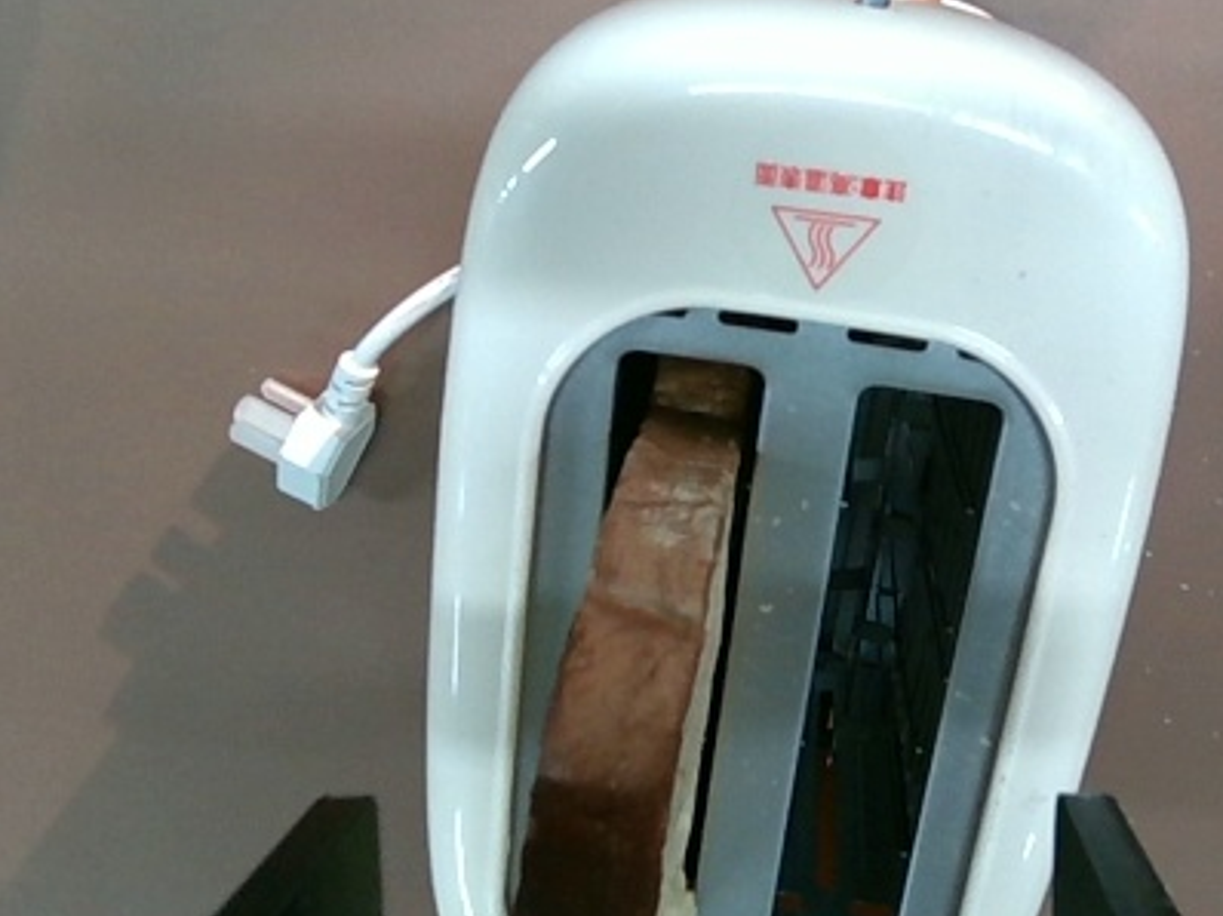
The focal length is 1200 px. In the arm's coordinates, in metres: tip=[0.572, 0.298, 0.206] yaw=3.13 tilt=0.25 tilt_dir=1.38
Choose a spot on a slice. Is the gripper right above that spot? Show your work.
Slice: at (603, 914)
Spot straight below the gripper: (752, 607)
Error right in the picture ≈ -0.013 m
Error up in the picture ≈ 0.000 m
Picture right, in the arm's axes = (cos(yaw), sin(yaw)) = (cos(3.13), sin(3.13)) = (-1.000, 0.012)
Picture up, in the arm's axes = (-sin(yaw), cos(yaw)) = (-0.012, -1.000)
Move = error right × picture right + error up × picture up = -0.013 × (-1.000, 0.012) + 0.000 × (-0.012, -1.000) = (0.013, 0.000) m
Target = tip + move = (0.572, 0.298) + (0.013, 0.000) = (0.585, 0.298) m
Distance to move = √(0.013² + 0.000²) = 0.013 m
Lined up (within 0.02 m)? 0.013 < 0.02, so yes
